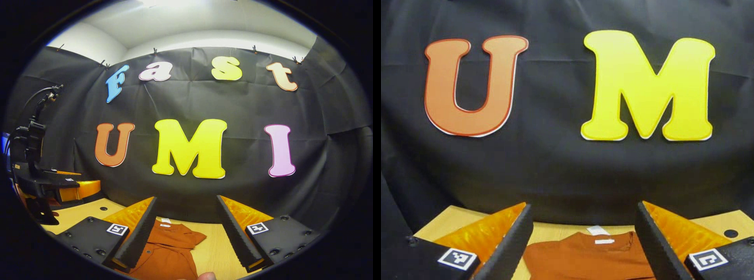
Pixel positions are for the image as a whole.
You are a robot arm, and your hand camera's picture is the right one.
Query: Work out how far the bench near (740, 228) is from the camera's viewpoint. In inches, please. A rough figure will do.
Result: 20 inches.
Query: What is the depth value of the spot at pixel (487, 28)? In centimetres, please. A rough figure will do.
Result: That's 51 centimetres.
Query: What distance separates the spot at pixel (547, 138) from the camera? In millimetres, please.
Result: That's 554 millimetres.
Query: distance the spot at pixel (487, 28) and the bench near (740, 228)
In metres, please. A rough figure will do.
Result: Looks like 1.09 metres.
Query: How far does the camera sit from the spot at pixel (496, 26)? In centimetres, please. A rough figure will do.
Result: 51 centimetres from the camera.
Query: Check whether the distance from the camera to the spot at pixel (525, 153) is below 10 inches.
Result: no
